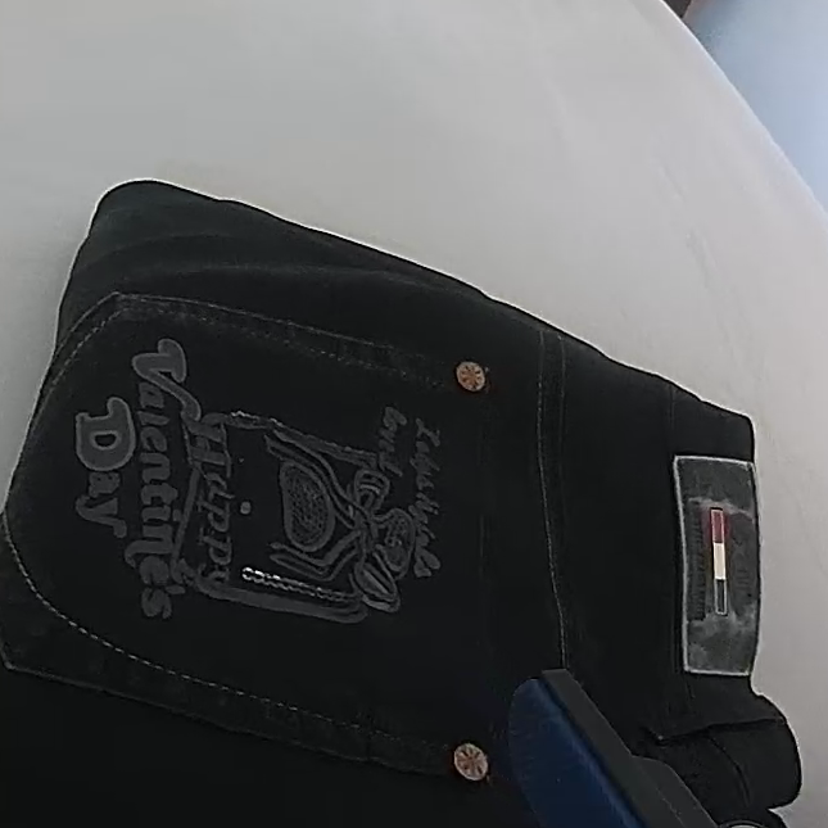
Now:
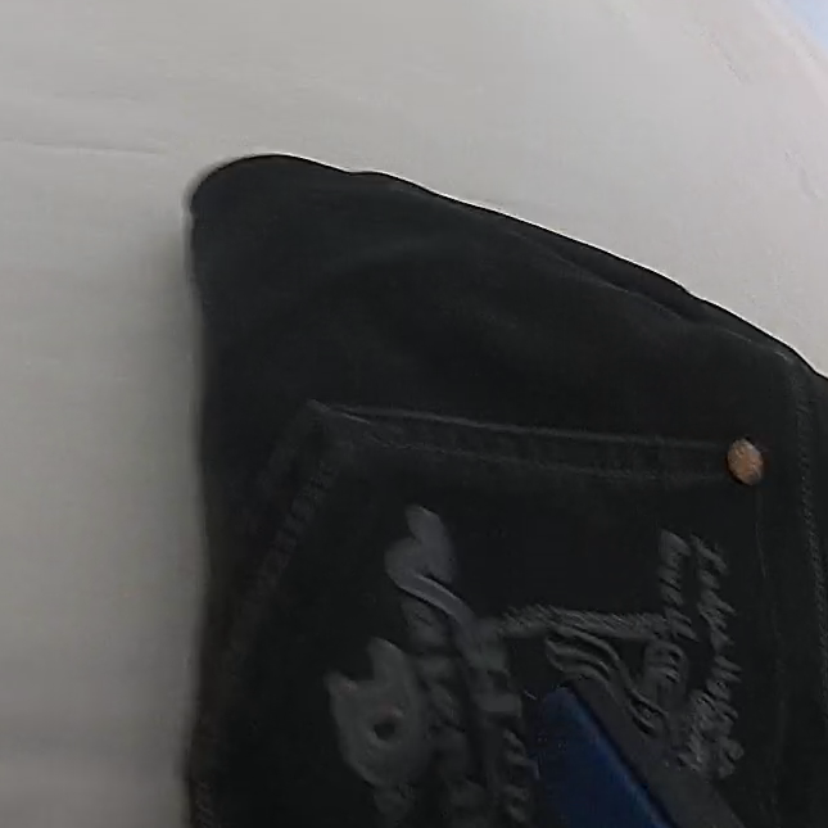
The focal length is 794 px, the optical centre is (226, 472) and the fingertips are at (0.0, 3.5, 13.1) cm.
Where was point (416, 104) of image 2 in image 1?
[316, 172]
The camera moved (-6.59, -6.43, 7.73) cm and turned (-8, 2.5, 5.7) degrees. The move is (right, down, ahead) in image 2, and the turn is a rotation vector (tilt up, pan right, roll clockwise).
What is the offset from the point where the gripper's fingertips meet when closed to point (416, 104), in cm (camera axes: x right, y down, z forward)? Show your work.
Match in image 1: (316, 172)
Lens distortion: too large to triangulate
Estimated depth ≈ 30.0 cm
Right of the camera ≈ 8.0 cm
Down from the camera ≈ -15.4 cm
From the fingertips = (right, down, depth) − fingertips = (8.0, -15.4, 30.0) − (0.0, 3.5, 13.1) = (8.0, -18.9, 16.9) cm
Between the fingers? no
